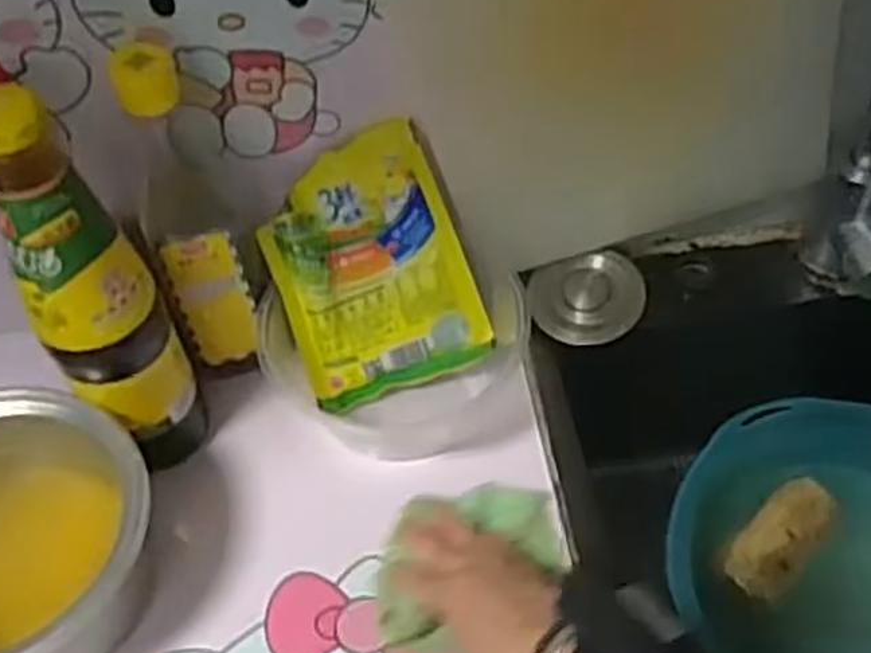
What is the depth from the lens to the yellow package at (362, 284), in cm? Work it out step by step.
Edge pixels: (325, 151), (413, 388)
True size parallel to the image plane ≈ 16.2 cm
Apparent size = √((413 - 325)² + (388 - 151)²) = 253 px
Focal length ≈ 980 px
Depth = focal length × true size / apparent size = 980 × 16.2 / 253 = 62.8 cm
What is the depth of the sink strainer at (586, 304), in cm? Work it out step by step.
Edge pixels: (525, 298), (647, 298)
True size parallel to the image plane ≈ 8.7 cm
Apparent size = 647 - 525 = 122 px
Depth = focal length × true size / apparent size = 980 × 8.7 / 122 = 69.9 cm
